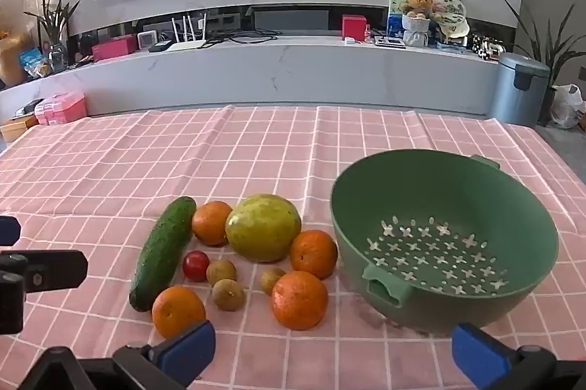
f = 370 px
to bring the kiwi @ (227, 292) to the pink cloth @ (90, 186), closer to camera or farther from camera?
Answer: Farther
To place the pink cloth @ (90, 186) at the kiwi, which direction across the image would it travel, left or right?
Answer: Right
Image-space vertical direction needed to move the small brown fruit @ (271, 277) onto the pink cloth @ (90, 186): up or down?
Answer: Up
